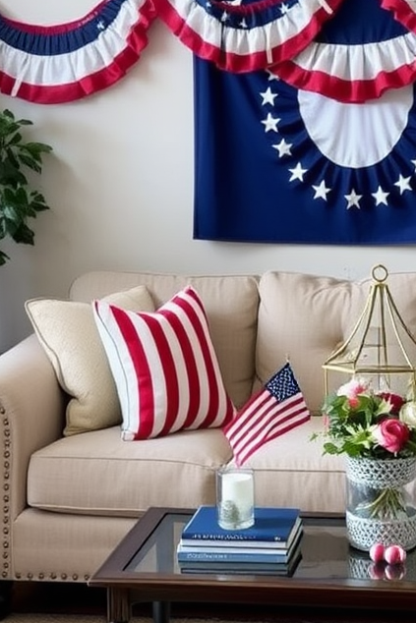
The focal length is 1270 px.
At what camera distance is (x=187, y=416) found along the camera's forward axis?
12.2ft

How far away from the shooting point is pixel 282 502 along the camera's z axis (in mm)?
3455

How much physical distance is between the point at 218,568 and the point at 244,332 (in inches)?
58.2

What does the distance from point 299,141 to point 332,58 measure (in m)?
0.30

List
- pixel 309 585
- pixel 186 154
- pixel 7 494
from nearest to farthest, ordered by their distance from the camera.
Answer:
pixel 309 585 < pixel 7 494 < pixel 186 154

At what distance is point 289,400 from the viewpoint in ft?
12.5

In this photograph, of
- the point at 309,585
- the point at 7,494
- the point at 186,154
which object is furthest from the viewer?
the point at 186,154

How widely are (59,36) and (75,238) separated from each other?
70cm

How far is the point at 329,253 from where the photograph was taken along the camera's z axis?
14.1ft

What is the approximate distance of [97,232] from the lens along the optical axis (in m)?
4.47

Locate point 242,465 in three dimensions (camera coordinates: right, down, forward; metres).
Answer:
(0.09, 0.41, 3.49)

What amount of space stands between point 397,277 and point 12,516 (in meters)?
1.38

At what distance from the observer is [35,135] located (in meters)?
4.46

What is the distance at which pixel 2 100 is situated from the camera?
4.47 m

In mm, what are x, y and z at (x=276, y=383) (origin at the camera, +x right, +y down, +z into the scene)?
(209, 217, 3865)

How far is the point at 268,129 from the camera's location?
4258mm

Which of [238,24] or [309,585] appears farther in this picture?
[238,24]

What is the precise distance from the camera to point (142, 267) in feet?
14.7

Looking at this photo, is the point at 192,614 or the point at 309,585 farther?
the point at 192,614

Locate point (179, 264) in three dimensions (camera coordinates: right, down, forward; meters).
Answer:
(-0.10, -0.16, 4.44)

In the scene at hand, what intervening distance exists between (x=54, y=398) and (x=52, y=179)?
0.98m

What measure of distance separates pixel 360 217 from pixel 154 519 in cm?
159
